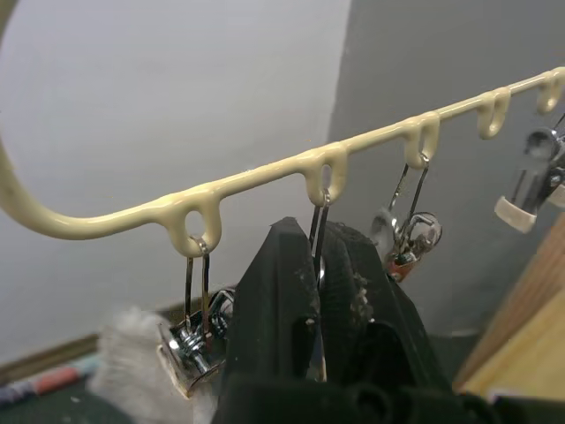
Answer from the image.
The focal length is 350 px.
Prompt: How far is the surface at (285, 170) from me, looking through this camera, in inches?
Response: 3.9

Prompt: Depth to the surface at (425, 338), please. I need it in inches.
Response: 2.5

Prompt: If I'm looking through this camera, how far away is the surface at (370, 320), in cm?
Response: 6.3

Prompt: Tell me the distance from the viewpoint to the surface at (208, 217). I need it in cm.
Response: 9.7

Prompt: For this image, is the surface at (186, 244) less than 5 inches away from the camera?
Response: Yes.

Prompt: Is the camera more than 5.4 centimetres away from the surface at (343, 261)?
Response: Yes.

